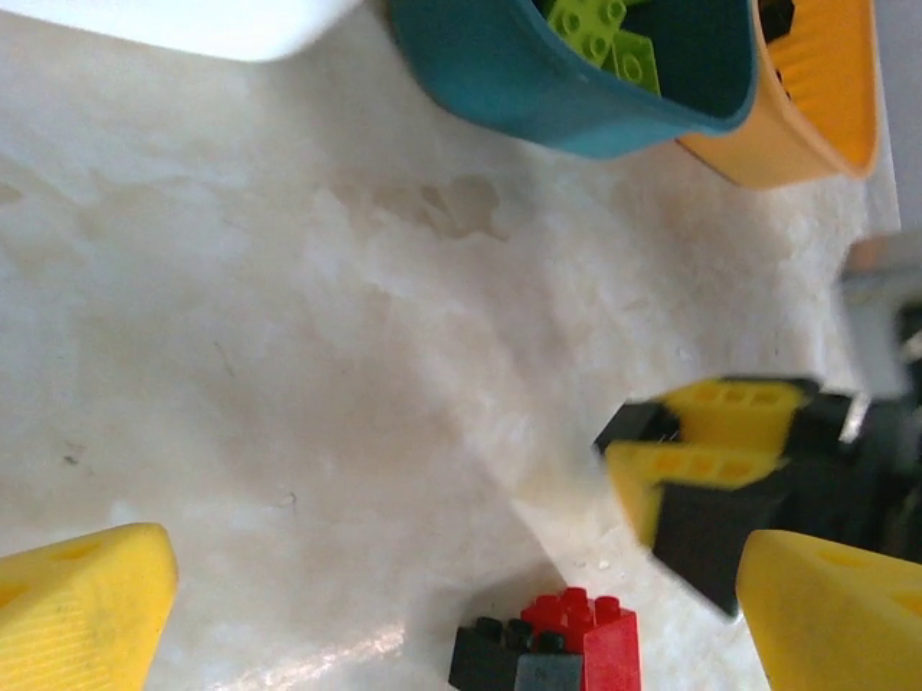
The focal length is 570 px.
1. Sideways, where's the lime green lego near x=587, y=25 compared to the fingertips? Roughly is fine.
right: 5 cm
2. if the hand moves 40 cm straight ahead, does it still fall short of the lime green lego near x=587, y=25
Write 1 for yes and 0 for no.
0
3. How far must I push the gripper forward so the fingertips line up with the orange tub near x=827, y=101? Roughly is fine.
approx. 33 cm
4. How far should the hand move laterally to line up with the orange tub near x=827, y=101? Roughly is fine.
right: 24 cm
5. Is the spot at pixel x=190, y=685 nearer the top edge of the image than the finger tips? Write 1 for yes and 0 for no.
0
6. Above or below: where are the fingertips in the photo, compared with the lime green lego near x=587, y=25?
below
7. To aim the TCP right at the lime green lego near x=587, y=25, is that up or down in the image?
up
